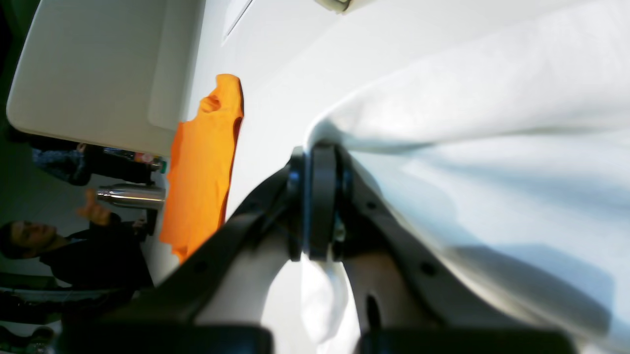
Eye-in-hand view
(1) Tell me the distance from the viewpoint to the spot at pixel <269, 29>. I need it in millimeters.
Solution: 375 millimeters
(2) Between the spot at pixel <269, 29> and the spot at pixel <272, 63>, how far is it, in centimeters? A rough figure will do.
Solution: 6 centimeters
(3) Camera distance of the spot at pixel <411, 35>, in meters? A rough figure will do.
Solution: 0.18 meters
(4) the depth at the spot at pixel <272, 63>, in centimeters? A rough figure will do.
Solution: 35 centimeters
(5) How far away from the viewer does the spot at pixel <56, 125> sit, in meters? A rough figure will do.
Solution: 0.67 meters
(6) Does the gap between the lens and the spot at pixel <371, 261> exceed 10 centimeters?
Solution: no
